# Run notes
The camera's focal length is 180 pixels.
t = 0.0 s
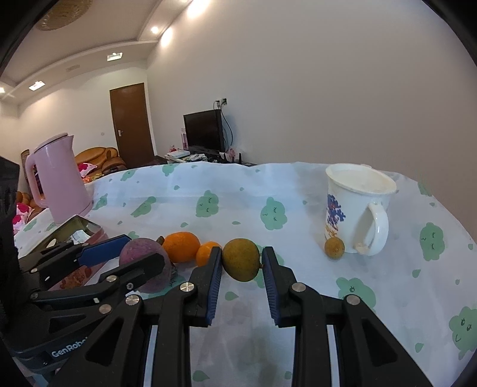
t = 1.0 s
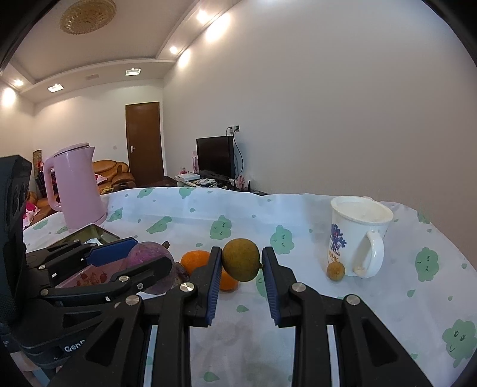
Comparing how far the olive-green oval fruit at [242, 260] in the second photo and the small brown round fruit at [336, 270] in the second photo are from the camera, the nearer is the olive-green oval fruit.
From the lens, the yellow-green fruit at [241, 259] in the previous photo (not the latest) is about 4 in away.
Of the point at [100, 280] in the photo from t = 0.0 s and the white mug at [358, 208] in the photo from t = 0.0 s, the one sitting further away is the white mug at [358, 208] in the photo from t = 0.0 s.
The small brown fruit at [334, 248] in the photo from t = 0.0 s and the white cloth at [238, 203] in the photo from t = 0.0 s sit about 7 in from each other.
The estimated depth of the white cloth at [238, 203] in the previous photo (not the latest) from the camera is 13 in.
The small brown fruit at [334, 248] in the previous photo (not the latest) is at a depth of 8 in.
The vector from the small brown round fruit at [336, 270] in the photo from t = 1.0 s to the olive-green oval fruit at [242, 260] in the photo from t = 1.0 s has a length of 7 in.
